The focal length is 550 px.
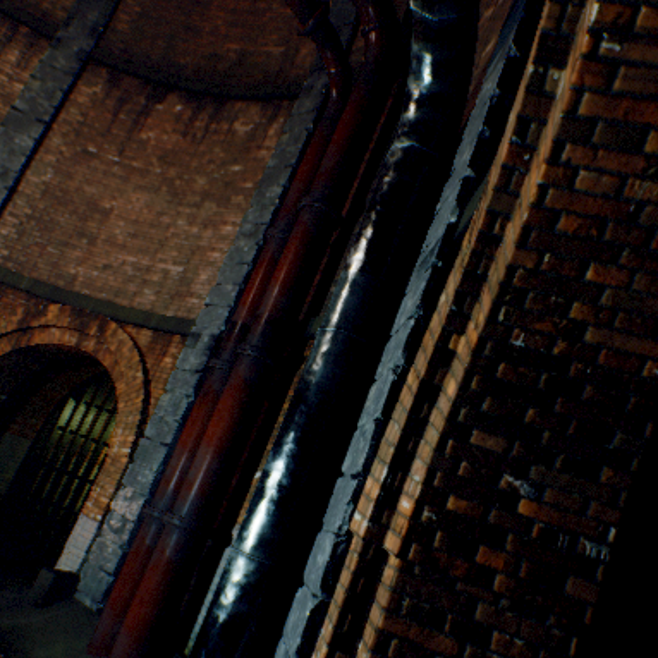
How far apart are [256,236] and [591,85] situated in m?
7.82

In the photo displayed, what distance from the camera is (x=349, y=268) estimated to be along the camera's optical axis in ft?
16.7

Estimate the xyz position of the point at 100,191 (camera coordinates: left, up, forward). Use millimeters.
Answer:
(4346, 2524, 11369)

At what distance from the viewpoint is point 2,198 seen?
11.0 m

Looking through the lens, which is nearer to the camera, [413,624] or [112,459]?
[413,624]

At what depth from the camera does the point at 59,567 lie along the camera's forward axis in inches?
324

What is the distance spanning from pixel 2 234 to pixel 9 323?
1848 mm

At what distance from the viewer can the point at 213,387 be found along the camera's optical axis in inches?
286

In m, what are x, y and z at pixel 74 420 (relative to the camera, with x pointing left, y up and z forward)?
(5.75, -2.16, 12.72)

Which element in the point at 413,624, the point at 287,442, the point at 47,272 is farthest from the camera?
the point at 47,272

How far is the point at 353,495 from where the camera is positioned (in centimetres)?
332

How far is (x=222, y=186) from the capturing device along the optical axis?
35.3 feet

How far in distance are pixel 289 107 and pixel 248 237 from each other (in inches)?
123

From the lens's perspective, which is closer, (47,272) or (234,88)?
(47,272)

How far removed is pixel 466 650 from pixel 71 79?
42.2 feet

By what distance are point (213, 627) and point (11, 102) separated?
37.6 ft

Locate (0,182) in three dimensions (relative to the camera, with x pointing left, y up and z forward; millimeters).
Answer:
(6041, 2586, 11115)

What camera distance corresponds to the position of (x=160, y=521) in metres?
6.59

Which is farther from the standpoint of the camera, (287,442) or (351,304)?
(351,304)

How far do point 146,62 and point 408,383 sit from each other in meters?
11.7

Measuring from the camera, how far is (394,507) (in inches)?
108

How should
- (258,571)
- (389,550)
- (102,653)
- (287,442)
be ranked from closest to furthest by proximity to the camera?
(389,550) < (258,571) < (287,442) < (102,653)

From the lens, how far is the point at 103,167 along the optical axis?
11577 mm
